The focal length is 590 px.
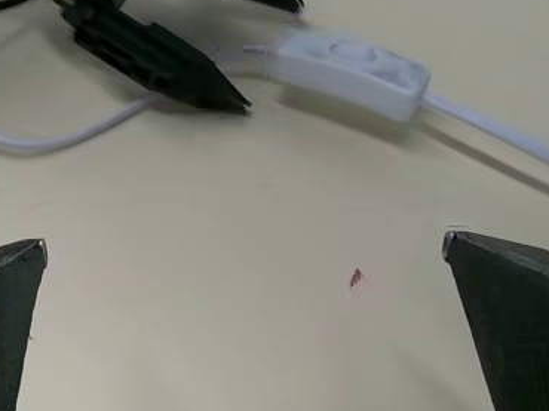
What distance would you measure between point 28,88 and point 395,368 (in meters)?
0.195

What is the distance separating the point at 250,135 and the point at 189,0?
0.096 metres

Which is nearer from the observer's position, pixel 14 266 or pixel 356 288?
pixel 14 266

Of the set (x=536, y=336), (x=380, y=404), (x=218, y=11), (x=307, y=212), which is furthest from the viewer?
(x=218, y=11)

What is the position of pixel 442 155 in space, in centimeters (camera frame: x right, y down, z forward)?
(6.3, -1.9, 23.4)

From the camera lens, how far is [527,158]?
0.233m

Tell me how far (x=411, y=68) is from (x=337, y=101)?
1.34 inches

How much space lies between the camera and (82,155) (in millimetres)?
232

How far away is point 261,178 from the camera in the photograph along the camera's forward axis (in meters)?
0.226

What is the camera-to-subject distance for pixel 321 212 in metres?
0.217

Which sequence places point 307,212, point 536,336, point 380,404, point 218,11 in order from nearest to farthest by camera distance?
point 536,336, point 380,404, point 307,212, point 218,11

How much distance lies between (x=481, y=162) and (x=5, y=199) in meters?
0.184

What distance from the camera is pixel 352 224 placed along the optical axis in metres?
0.214

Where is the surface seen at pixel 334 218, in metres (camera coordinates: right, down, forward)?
(0.021, 0.005, 0.215)

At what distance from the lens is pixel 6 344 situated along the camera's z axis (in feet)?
0.255

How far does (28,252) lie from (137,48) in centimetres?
15.9

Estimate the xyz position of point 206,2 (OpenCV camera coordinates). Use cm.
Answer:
(-3.4, -10.1, 28.8)

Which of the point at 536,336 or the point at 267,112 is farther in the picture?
the point at 267,112

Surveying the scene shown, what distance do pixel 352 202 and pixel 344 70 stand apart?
0.166 feet

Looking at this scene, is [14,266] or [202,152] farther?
[202,152]

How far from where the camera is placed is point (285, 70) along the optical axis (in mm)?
238

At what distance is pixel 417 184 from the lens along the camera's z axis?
226mm

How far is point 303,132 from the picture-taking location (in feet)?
0.787
